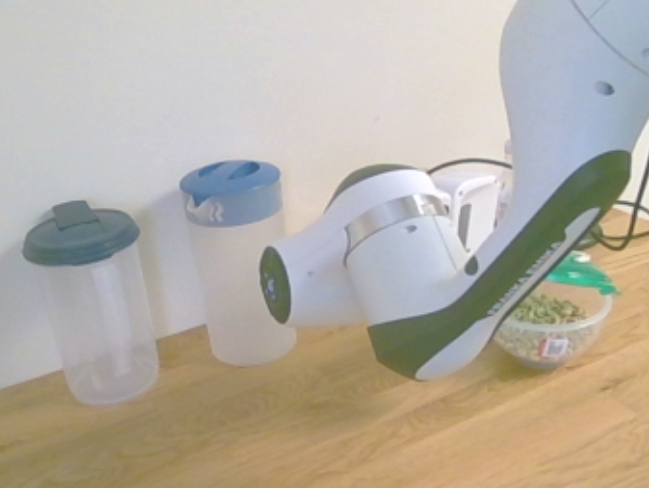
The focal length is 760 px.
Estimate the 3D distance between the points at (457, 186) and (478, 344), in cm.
20.2
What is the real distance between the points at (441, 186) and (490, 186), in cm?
5.7
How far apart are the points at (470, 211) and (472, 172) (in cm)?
4.0
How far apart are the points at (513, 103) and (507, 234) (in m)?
0.087
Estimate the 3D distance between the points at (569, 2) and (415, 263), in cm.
22.8
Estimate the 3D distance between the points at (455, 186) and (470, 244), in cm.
7.3
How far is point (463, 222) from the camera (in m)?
0.768
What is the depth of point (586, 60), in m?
0.438
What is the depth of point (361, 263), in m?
0.610
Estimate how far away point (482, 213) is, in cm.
77.7
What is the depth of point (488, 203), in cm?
77.8
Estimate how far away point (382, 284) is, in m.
0.593
